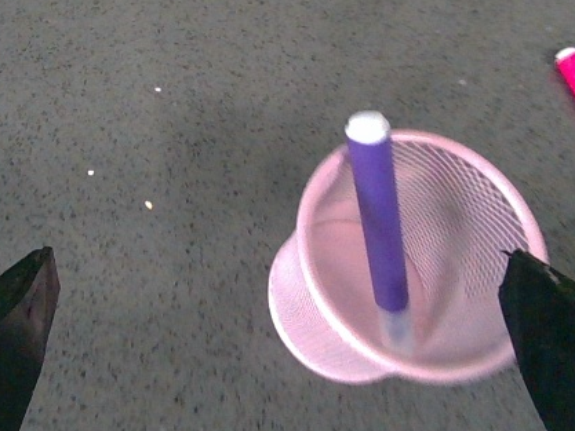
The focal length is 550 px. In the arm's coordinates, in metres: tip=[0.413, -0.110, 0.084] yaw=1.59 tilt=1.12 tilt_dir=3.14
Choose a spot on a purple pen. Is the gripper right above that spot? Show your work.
Purple pen: pixel (367, 131)
Going straight down, the gripper lands at: (215, 421)
Error right in the picture ≈ 0.041 m
Error up in the picture ≈ 0.072 m
Picture right, in the arm's axes = (cos(yaw), sin(yaw)) = (cos(1.59), sin(1.59)) = (-0.019, 1.000)
Picture up, in the arm's axes = (-sin(yaw), cos(yaw)) = (-1.000, -0.019)
Move = error right × picture right + error up × picture up = 0.041 × (-0.019, 1.000) + 0.072 × (-1.000, -0.019) = (-0.073, 0.040) m
Goal = tip + move = (0.413, -0.110) + (-0.073, 0.040) = (0.340, -0.070) m
Distance to move = √((-0.073)² + 0.040²) = 0.083 m
Lined up (within 0.02 m)? 0.083 ≥ 0.02, so no
